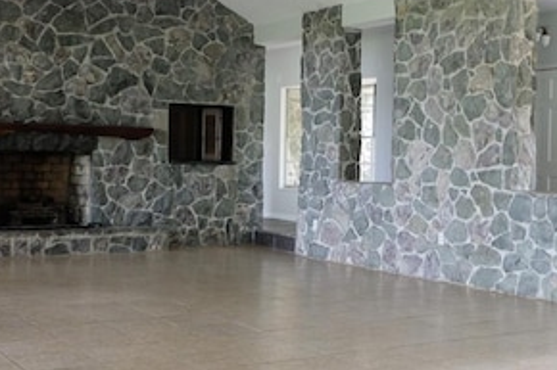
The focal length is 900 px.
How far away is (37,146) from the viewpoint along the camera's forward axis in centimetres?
1020

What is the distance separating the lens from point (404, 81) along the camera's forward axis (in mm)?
8918

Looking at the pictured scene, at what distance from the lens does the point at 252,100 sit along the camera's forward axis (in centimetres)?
1162

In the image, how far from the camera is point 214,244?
11306 mm

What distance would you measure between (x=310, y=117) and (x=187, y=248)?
2.15 metres

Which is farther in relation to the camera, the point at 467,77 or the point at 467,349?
the point at 467,77

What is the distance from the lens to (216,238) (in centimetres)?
1140

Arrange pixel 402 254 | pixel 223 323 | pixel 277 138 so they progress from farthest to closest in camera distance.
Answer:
pixel 277 138, pixel 402 254, pixel 223 323

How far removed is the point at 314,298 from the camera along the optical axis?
7.30 metres

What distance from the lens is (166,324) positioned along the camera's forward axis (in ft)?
20.0

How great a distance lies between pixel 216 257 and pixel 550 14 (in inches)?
196

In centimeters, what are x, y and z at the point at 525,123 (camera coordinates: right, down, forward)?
(212, -53, 766)

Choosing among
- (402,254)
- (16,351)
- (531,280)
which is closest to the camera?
(16,351)

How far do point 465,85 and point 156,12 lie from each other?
4359 millimetres

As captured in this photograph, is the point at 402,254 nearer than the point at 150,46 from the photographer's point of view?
Yes

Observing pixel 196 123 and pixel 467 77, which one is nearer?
pixel 467 77

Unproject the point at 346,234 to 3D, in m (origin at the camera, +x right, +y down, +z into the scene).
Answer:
(0.74, 0.54, 9.76)

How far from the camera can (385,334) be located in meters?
5.84

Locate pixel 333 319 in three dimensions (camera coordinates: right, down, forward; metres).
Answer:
(0.39, 0.94, 6.37)

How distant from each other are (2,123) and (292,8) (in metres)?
3.50

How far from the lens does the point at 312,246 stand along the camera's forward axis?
406 inches

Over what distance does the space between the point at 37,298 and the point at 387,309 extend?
8.87 feet

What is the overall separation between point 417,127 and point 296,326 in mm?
3300
